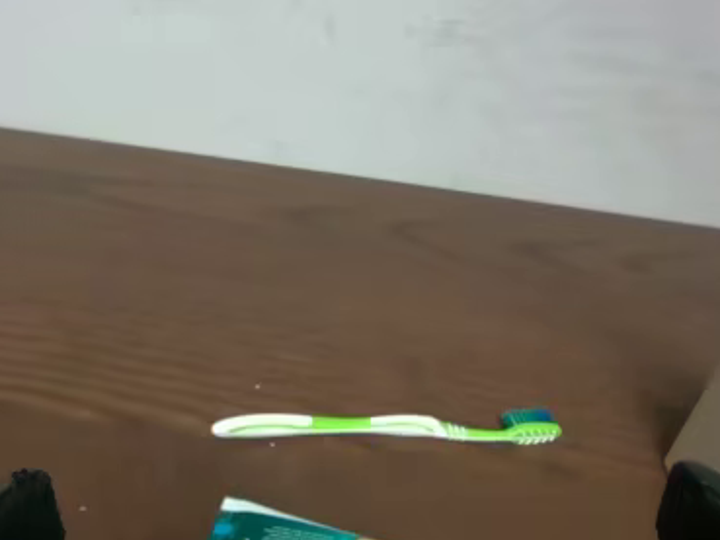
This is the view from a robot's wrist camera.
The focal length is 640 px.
Q: Robot self-check: advance 30 centimetres in gripper direction; still short of the green toothbrush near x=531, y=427? (Y/N)
A: N
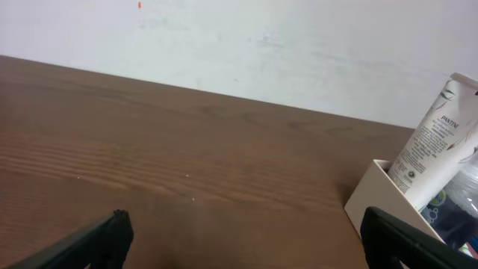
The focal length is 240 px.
Q: Robot self-check: advance 30 centimetres in gripper direction; still short of the white tube? (Y/N)
A: N
